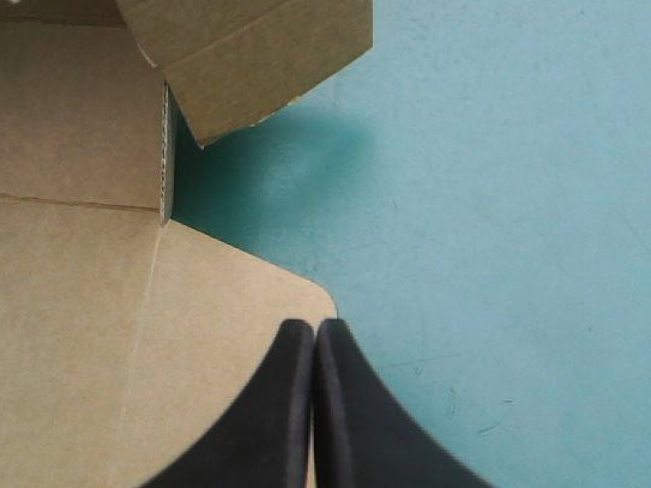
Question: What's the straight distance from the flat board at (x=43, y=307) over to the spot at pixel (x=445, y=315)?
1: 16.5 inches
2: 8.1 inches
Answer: 2

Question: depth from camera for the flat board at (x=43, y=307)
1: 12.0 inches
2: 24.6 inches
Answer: 1

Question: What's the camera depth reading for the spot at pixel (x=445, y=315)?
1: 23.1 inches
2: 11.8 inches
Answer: 2

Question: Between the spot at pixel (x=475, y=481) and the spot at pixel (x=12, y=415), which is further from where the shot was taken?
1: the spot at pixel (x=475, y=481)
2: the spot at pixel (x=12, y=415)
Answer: 2

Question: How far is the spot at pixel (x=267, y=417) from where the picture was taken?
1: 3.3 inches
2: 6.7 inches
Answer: 1

